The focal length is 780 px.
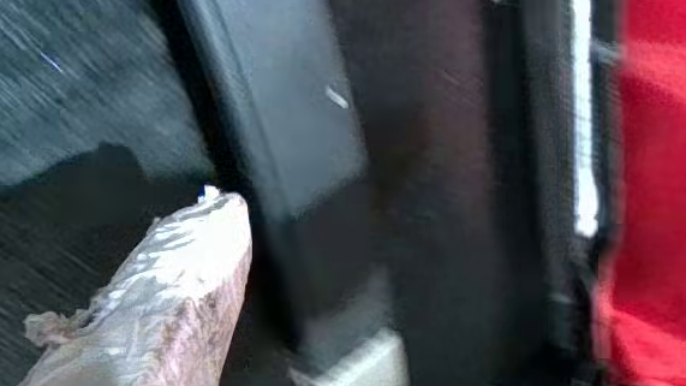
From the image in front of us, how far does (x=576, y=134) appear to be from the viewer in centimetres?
24.3

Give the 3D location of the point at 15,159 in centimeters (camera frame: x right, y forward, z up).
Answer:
(-6.0, 15.9, 0.6)

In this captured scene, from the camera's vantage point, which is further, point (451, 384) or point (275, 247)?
point (451, 384)

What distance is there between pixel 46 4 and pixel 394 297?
11.3 centimetres

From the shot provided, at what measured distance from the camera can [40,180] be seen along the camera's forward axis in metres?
0.16

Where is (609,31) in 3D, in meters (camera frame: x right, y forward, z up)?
(0.081, 0.232, 0.049)

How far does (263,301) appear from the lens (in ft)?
0.65

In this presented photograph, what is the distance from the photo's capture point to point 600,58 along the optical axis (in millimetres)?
235

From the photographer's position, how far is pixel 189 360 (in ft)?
0.32

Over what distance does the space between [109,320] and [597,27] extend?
0.18 meters

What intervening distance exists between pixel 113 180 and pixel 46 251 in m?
0.02

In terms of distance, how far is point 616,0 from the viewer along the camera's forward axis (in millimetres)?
228

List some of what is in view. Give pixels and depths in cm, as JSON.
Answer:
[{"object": "handle", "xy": [262, 78], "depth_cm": 17.2}]

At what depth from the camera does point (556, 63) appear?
234mm

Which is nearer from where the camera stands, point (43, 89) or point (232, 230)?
point (232, 230)

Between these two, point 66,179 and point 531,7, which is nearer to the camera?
point 66,179

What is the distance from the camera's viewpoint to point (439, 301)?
233 millimetres
